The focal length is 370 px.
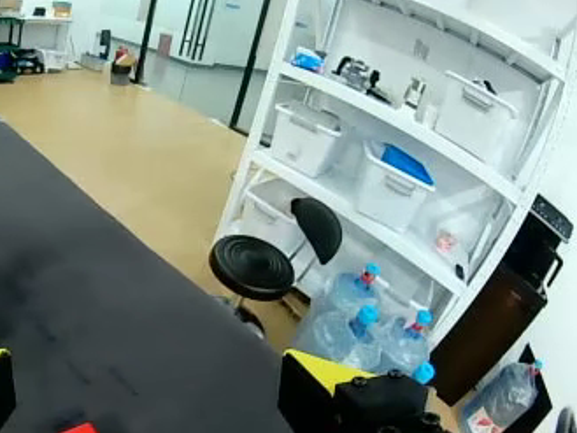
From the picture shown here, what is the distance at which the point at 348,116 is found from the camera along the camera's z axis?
174.1 centimetres

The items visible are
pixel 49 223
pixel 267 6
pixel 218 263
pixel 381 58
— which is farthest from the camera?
pixel 267 6

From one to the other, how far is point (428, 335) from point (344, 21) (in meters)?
1.442

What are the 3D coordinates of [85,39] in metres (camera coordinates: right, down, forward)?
(-2.494, -2.424, 3.966)

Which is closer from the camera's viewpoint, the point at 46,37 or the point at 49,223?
the point at 49,223

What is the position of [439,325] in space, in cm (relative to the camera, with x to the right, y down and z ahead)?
(63.3, 40.8, 136.2)

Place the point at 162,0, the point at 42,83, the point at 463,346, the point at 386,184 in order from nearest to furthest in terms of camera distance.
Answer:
the point at 386,184 < the point at 463,346 < the point at 42,83 < the point at 162,0

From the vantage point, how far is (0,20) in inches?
112.11

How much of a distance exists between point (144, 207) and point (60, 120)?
1383mm

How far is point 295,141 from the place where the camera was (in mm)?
1516

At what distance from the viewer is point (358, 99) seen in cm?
132.3

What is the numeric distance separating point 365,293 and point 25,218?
44.66 inches

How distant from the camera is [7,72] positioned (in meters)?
3.001

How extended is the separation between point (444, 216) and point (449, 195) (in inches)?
3.96

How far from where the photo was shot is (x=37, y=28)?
3359 mm

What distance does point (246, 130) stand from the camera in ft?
11.371

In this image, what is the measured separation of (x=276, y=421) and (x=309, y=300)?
135.8 cm

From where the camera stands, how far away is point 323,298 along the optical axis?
4.336 ft

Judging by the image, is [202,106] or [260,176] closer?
[260,176]

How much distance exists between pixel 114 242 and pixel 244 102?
3.094 meters

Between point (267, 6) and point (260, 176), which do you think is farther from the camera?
point (267, 6)

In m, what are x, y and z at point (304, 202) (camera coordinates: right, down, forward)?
(0.058, -0.050, 1.342)

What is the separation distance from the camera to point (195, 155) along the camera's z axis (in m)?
2.798
